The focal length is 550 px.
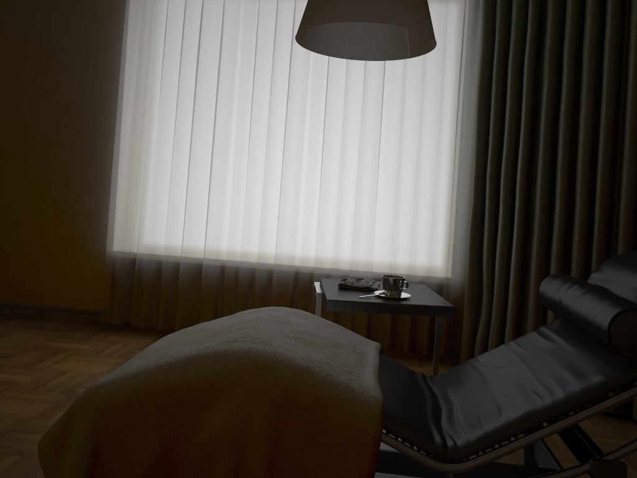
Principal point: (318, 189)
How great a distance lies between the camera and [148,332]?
3.36 metres

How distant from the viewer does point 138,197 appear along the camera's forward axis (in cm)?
336

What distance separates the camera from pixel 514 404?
4.65ft

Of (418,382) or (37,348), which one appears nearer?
(418,382)

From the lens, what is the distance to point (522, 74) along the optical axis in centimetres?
287

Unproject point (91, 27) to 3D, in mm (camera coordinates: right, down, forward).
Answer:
(-1430, -1024, 3466)

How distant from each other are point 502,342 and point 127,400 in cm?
205

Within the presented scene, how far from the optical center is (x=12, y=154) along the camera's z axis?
351 cm

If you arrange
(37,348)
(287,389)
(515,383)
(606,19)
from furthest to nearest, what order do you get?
(37,348) → (606,19) → (515,383) → (287,389)

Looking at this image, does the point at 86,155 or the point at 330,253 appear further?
the point at 86,155

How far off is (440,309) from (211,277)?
159cm

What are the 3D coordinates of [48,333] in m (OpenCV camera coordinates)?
(-1.57, 0.84, 3.20)

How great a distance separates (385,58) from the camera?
197cm

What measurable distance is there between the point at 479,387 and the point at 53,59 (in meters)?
3.18

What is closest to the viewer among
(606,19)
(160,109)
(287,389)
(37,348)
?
(287,389)

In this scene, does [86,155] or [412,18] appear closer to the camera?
[412,18]

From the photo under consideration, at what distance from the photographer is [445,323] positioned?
10.2 ft

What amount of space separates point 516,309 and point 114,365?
201 centimetres

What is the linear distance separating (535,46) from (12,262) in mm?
3352

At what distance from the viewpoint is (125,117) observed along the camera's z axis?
3.35 meters

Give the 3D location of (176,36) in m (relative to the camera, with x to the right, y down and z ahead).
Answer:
(-0.86, -0.93, 3.34)

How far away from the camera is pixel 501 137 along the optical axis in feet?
9.62

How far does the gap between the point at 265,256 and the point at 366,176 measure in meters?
0.76
